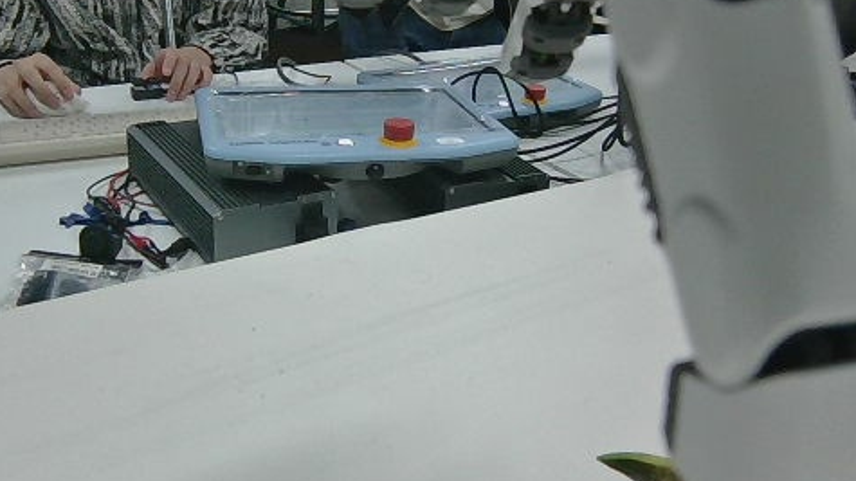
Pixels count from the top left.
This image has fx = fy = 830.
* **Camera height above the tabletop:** 29.1 cm
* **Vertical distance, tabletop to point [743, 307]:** 25.1 cm
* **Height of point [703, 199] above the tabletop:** 26.0 cm
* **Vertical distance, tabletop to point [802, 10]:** 27.8 cm
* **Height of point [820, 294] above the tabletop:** 25.5 cm
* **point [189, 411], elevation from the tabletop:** 0.0 cm
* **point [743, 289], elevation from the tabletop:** 25.3 cm
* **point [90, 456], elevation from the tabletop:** 0.0 cm
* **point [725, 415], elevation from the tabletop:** 24.0 cm
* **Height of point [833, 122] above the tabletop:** 26.9 cm
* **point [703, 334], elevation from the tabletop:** 24.6 cm
